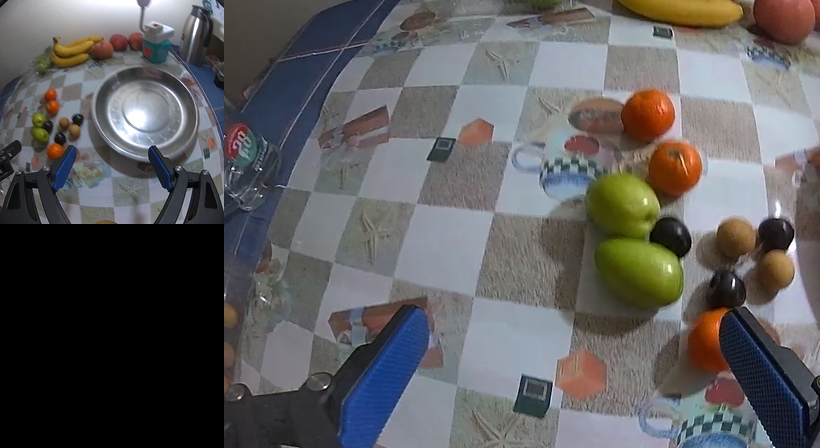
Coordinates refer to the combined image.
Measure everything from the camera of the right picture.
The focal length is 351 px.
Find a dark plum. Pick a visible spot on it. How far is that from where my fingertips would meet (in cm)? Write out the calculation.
Where the fingertips would meet: pixel (569, 295), depth ≈ 13.1 cm
Dark plum: pixel (671, 237), depth ≈ 20.5 cm
Forward = object depth - fingertip depth = 20.5 - 13.1 = 7.4 cm
Right of the fingertips ≈ 6.1 cm
Down from the fingertips ≈ -1.4 cm
Total distance = sqrt(forward^2 + right^2 + down^2) = sqrt(7.4^2 + 6.1^2 + (-1.4)^2) = 9.7 cm
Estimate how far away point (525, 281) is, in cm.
22.4
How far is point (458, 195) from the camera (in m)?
0.26
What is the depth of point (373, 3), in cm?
44.3
